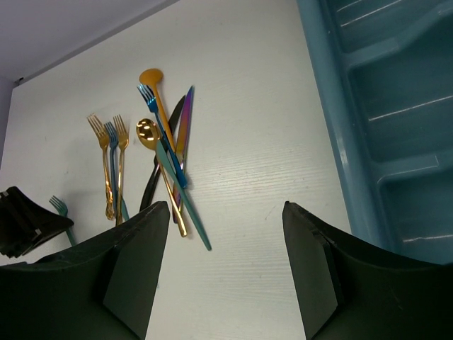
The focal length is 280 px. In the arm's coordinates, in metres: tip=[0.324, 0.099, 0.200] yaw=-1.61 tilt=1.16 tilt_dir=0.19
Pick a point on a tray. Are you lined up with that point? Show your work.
Tray: at (337, 106)
Going straight down, the gripper lands at: (308, 225)
Gap right in the image ≈ 0.052 m
Gap up in the image ≈ 0.095 m
Image right, in the arm's axes = (cos(yaw), sin(yaw)) = (cos(-1.61), sin(-1.61)) = (-0.039, -0.999)
Image up, in the arm's axes = (-sin(yaw), cos(yaw)) = (0.999, -0.039)
Move = gap right * image right + gap up * image up = 0.052 * (-0.039, -0.999) + 0.095 * (0.999, -0.039) = (0.093, -0.056) m
Target = tip + move = (0.324, 0.099) + (0.093, -0.056) = (0.417, 0.043) m
Distance to move = sqrt(0.093^2 + (-0.056)^2) = 0.109 m
Lined up (within 0.02 m)? 0.109 >= 0.02, so no
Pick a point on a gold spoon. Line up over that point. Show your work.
Gold spoon: at (150, 78)
Going straight down, the gripper lands at: (308, 225)
Gap right in the image ≈ -0.246 m
Gap up in the image ≈ 0.257 m
Image right, in the arm's axes = (cos(yaw), sin(yaw)) = (cos(-1.61), sin(-1.61)) = (-0.039, -0.999)
Image up, in the arm's axes = (-sin(yaw), cos(yaw)) = (0.999, -0.039)
Move = gap right * image right + gap up * image up = -0.246 * (-0.039, -0.999) + 0.257 * (0.999, -0.039) = (0.266, 0.236) m
Target = tip + move = (0.324, 0.099) + (0.266, 0.236) = (0.590, 0.335) m
Distance to move = sqrt(0.266^2 + 0.236^2) = 0.356 m
Lined up before moving (within 0.02 m)? 0.356 >= 0.02, so no
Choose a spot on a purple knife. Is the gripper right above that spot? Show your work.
Purple knife: at (184, 120)
Going straight down, the gripper lands at: (308, 225)
Gap right in the image ≈ -0.178 m
Gap up in the image ≈ 0.165 m
Image right, in the arm's axes = (cos(yaw), sin(yaw)) = (cos(-1.61), sin(-1.61)) = (-0.039, -0.999)
Image up, in the arm's axes = (-sin(yaw), cos(yaw)) = (0.999, -0.039)
Move = gap right * image right + gap up * image up = -0.178 * (-0.039, -0.999) + 0.165 * (0.999, -0.039) = (0.172, 0.171) m
Target = tip + move = (0.324, 0.099) + (0.172, 0.171) = (0.496, 0.270) m
Distance to move = sqrt(0.172^2 + 0.171^2) = 0.243 m
Lined up (within 0.02 m)? 0.243 >= 0.02, so no
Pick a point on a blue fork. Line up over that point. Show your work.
Blue fork: at (153, 105)
Going straight down, the gripper lands at: (308, 225)
Gap right in the image ≈ -0.244 m
Gap up in the image ≈ 0.208 m
Image right, in the arm's axes = (cos(yaw), sin(yaw)) = (cos(-1.61), sin(-1.61)) = (-0.039, -0.999)
Image up, in the arm's axes = (-sin(yaw), cos(yaw)) = (0.999, -0.039)
Move = gap right * image right + gap up * image up = -0.244 * (-0.039, -0.999) + 0.208 * (0.999, -0.039) = (0.217, 0.236) m
Target = tip + move = (0.324, 0.099) + (0.217, 0.236) = (0.541, 0.335) m
Distance to move = sqrt(0.217^2 + 0.236^2) = 0.321 m
Lined up before moving (within 0.02 m)? 0.321 >= 0.02, so no
